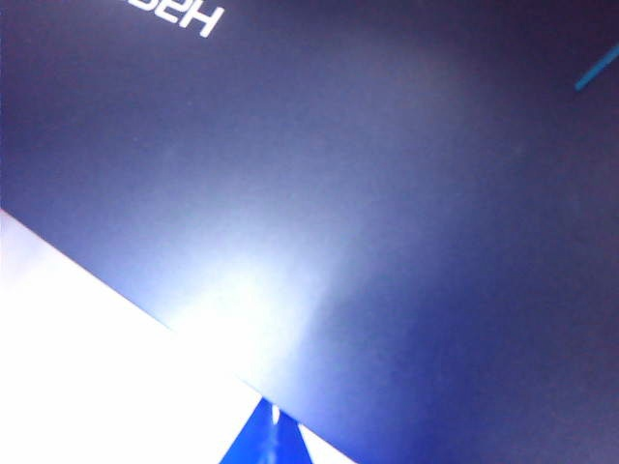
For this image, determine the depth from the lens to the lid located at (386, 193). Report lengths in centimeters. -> 10.2 centimeters
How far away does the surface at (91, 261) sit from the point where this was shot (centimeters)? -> 10.7 centimeters
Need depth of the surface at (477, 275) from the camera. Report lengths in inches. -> 3.8 inches
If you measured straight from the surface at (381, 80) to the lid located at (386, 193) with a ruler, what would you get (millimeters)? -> 30 millimeters
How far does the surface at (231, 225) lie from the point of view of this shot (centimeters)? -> 10.5 centimeters
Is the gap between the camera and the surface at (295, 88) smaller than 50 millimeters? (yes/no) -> no
